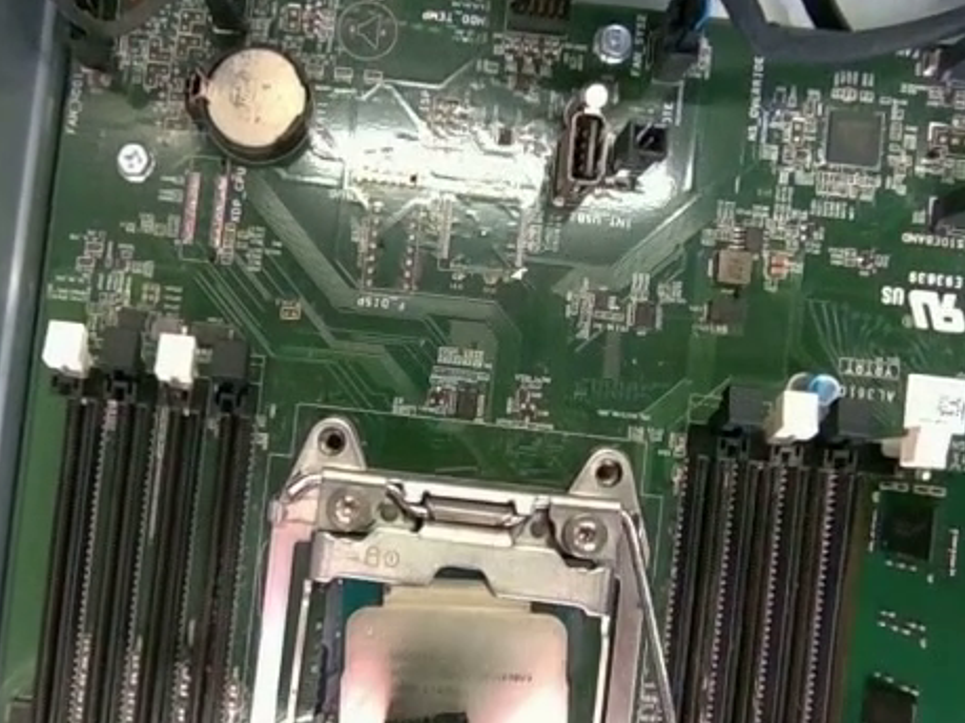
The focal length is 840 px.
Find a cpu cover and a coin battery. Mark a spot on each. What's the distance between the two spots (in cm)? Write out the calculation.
Cpu cover: at (438, 551), depth ≈ 16.1 cm
Coin battery: at (251, 101), depth ≈ 16.4 cm
Offset in the image plane ≈ 9.6 cm
Depth offset = 16.4 − 16.1 = 0.3 cm
Straight-line distance = √(offset in the image plane² + depth offset²) = √(9.6² + 0.3²) = 9.6 cm
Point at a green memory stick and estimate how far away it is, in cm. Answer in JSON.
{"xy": [909, 703], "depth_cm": 14.6}
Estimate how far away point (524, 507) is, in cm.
16.3
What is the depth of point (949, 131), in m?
0.171
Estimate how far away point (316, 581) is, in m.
0.164
